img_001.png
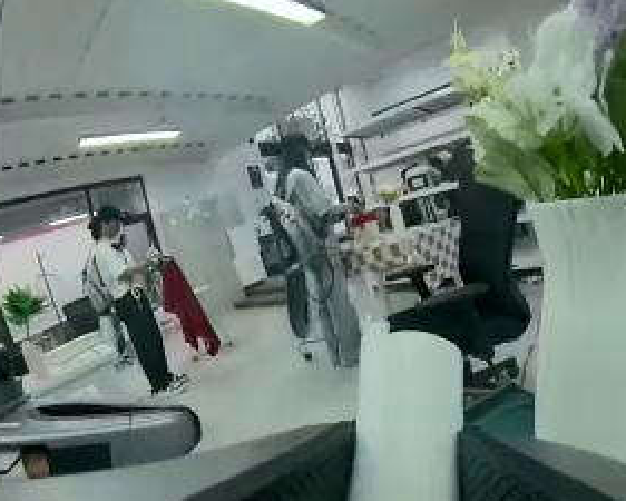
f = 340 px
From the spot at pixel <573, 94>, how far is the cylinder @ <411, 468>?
0.15 m
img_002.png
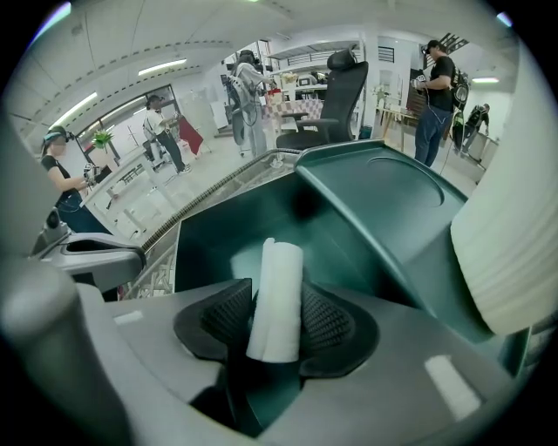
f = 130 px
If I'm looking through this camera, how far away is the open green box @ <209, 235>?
0.14 m
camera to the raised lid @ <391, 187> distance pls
0.09 m
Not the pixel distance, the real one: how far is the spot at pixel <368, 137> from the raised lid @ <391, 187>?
2.95 m
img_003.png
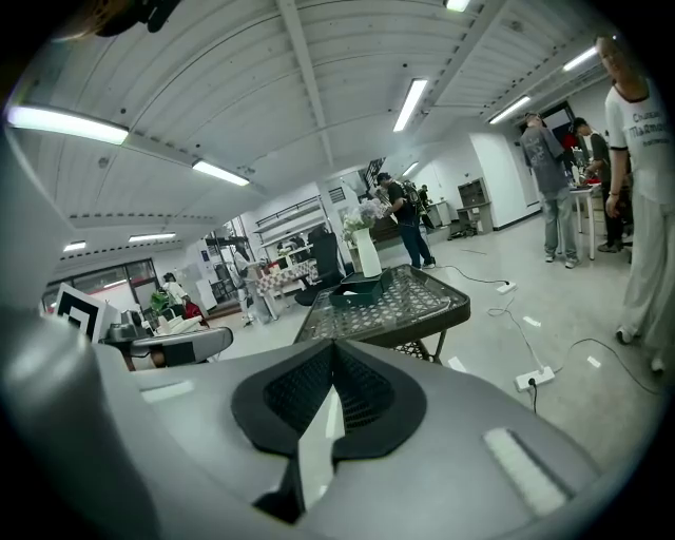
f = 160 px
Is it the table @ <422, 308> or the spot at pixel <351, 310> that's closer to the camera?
the table @ <422, 308>
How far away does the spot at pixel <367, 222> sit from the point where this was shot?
0.71 m
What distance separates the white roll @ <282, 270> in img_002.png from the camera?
0.09 m
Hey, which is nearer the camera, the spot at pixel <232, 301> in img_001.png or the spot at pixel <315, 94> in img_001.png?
the spot at pixel <315, 94> in img_001.png
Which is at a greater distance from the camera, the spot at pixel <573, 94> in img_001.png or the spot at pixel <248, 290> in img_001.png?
the spot at pixel <248, 290> in img_001.png
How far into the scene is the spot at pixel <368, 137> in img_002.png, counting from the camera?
1.99 m
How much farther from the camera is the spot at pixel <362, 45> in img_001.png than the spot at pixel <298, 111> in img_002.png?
2.14 m
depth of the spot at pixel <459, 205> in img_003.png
3.62 m
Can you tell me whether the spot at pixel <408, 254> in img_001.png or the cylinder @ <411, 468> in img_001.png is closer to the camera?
the cylinder @ <411, 468> in img_001.png
